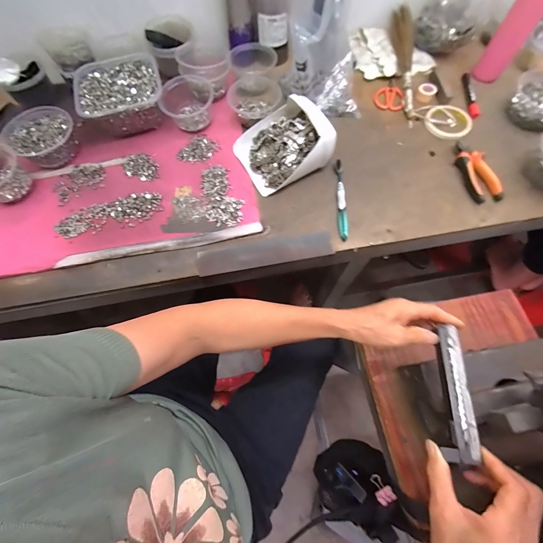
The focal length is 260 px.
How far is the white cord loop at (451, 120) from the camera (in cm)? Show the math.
Edges: (423, 121), (472, 122)
True span across the view ~ 11.2 cm
Span in the image = sqrt((472 - 423)**2 + (122 - 121)**2) = 49 px
Distance = focal length * true span / span in the image = 260 * 11.2 / 49 = 59.4 cm
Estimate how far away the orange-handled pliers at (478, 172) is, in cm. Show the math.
Edges: (455, 145), (485, 200)
True span across the view ~ 12.7 cm
Span in the image = sqrt((485 - 455)**2 + (200 - 145)**2) = 63 px
Distance = focal length * true span / span in the image = 260 * 12.7 / 63 = 52.4 cm
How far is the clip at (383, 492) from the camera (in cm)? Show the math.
Edges: (372, 474), (390, 504)
True span across the view ~ 5.5 cm
Span in the image = sqrt((390 - 372)**2 + (504 - 474)**2) = 35 px
Distance = focal length * true span / span in the image = 260 * 5.5 / 35 = 40.9 cm
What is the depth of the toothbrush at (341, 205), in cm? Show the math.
Edges: (336, 159), (344, 241)
True span across the view ~ 16.3 cm
Span in the image = sqrt((344 - 336)**2 + (241 - 159)**2) = 82 px
Distance = focal length * true span / span in the image = 260 * 16.3 / 82 = 51.7 cm
